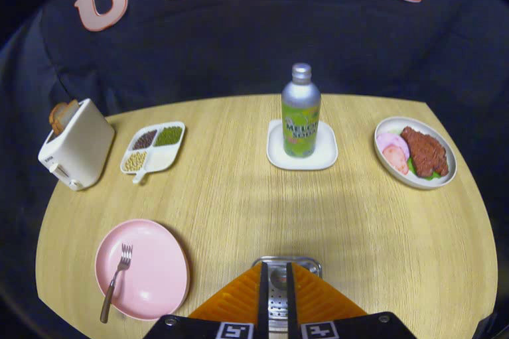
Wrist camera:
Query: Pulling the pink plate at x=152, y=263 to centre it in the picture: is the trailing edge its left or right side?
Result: left
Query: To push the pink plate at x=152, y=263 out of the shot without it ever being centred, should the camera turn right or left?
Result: right
